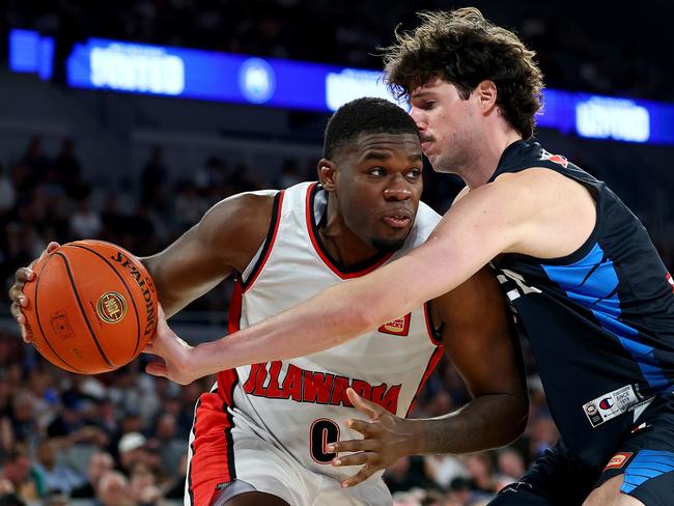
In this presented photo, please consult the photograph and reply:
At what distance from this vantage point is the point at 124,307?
9.80ft

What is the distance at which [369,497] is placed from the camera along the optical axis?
3420 millimetres

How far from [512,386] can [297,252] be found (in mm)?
869

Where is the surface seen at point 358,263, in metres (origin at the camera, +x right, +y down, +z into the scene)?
(0.07, 0.04, 3.39)

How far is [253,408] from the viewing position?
3.48 meters

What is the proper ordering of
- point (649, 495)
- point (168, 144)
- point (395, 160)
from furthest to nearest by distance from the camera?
point (168, 144) → point (395, 160) → point (649, 495)

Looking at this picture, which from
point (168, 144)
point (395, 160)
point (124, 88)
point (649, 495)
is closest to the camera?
point (649, 495)

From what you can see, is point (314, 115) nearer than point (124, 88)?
No

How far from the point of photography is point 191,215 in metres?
12.9

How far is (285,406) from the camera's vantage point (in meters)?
3.40

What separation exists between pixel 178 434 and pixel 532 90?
6.29m

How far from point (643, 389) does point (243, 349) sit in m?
1.20

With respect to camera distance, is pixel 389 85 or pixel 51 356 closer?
pixel 51 356

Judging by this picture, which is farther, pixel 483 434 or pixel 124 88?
pixel 124 88

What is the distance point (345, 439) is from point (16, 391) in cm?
560

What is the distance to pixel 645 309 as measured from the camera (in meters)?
2.90

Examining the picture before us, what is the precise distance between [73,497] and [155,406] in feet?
8.04

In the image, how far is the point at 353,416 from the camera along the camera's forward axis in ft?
11.1

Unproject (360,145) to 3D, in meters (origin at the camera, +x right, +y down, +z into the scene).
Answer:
(0.08, -0.36, 3.28)

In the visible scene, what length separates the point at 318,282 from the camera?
3383 mm

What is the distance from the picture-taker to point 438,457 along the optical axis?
28.8 feet

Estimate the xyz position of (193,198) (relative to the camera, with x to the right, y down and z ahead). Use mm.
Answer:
(-1924, -729, 13062)

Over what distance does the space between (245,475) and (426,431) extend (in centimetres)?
62
